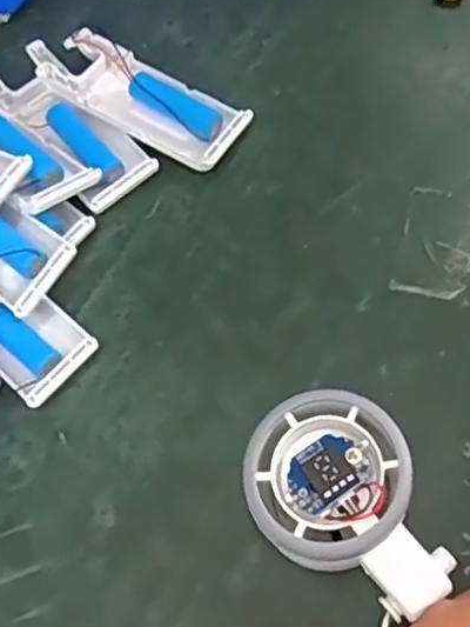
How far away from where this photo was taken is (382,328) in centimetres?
33.2

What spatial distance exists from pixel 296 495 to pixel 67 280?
0.162 meters

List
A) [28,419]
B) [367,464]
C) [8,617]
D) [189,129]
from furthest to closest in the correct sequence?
1. [189,129]
2. [28,419]
3. [8,617]
4. [367,464]

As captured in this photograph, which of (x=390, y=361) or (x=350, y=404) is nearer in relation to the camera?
(x=350, y=404)

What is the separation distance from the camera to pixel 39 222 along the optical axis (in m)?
0.348

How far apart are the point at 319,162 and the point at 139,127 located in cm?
9.2

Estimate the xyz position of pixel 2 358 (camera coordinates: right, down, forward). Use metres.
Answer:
(-0.103, 0.020, 0.343)

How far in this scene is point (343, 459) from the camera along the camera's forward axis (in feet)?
0.867

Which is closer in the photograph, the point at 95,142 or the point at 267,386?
the point at 267,386

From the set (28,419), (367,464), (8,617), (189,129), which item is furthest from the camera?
(189,129)

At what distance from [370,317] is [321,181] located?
0.244 ft

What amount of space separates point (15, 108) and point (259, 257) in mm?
150

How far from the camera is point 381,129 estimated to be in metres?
0.370

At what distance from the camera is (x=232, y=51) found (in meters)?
0.401

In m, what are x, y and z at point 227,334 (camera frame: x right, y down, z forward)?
(-0.003, 0.010, 0.340)

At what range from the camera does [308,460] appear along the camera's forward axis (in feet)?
0.870

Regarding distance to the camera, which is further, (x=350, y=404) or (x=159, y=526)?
(x=159, y=526)

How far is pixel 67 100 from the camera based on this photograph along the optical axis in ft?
1.256

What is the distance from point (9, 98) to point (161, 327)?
0.149m

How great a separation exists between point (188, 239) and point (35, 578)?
0.162m

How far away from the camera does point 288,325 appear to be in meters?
0.338

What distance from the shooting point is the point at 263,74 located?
0.393 m

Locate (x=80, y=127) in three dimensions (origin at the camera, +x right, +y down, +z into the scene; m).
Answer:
(-0.077, -0.093, 0.382)
